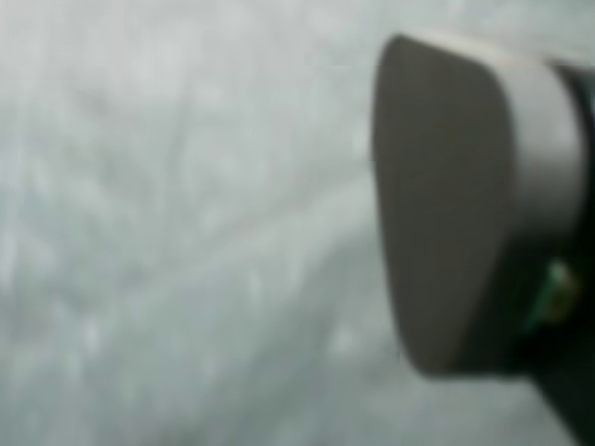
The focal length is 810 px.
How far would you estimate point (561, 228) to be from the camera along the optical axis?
7.7 cm

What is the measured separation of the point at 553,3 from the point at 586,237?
0.741ft

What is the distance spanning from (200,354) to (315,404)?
1.40 inches

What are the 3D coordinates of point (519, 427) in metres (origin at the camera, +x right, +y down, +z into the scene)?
(0.061, 0.057, 0.257)

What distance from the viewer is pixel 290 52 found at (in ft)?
0.86

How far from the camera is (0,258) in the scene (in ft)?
0.77

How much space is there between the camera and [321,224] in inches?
10.01

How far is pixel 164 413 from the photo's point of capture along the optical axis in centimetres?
23.7

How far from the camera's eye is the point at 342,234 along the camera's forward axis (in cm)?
25.5

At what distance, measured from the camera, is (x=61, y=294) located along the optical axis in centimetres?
23.6

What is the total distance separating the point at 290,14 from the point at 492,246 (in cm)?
19.7

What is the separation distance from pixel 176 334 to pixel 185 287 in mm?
14

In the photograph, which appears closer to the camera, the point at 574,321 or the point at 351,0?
the point at 574,321

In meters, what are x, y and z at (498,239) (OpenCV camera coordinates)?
(0.017, 0.001, 0.078)

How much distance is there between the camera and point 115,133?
0.810 feet

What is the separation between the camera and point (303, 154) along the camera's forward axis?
10.13 inches

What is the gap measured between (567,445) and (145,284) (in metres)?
0.13

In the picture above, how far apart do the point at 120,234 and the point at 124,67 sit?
0.176ft

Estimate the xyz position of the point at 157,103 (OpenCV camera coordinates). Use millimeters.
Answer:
(-44, -37, 250)
